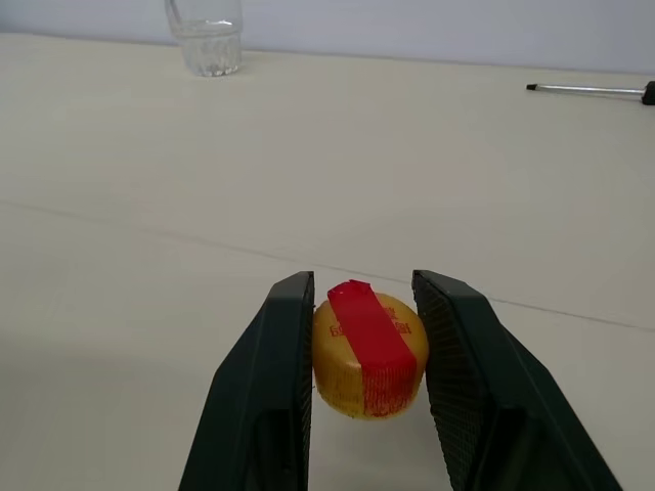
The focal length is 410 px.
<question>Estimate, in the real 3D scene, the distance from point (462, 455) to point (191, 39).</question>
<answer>48.9 centimetres.</answer>
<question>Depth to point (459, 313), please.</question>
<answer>7.5 centimetres.</answer>
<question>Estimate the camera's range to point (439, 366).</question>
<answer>7.9 centimetres.</answer>
